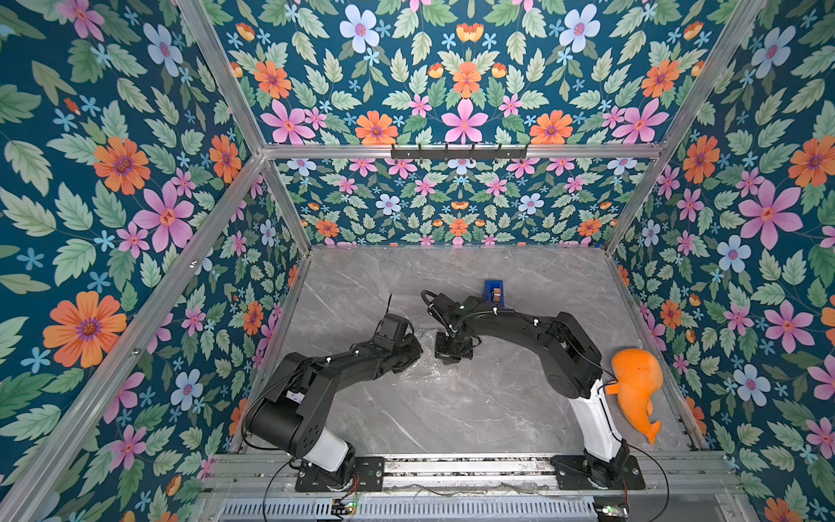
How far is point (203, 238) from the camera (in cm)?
70.9
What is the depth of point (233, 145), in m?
0.856
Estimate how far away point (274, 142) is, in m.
0.940
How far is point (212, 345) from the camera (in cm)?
79.1
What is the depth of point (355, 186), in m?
1.060
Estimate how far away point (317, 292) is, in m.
1.097
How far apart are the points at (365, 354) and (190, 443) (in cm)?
47.0
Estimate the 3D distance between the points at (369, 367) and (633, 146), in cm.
97.9
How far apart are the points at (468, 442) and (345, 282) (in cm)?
65.0
